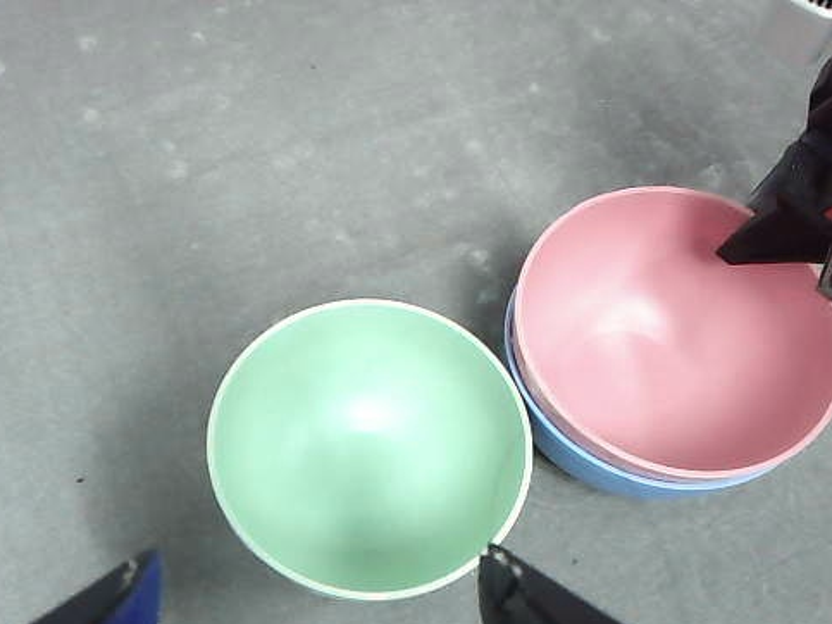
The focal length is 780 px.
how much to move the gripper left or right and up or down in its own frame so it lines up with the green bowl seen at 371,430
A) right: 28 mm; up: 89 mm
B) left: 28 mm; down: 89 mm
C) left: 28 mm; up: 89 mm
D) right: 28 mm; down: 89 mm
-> D) right: 28 mm; down: 89 mm
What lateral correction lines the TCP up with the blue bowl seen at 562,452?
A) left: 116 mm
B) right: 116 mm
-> B) right: 116 mm
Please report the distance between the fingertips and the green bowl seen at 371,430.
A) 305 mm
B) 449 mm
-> A) 305 mm
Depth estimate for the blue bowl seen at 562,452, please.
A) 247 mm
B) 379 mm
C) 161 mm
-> B) 379 mm
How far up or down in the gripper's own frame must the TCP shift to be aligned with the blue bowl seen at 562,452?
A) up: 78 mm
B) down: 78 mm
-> B) down: 78 mm
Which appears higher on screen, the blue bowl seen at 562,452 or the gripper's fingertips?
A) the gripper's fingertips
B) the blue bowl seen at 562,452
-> B) the blue bowl seen at 562,452
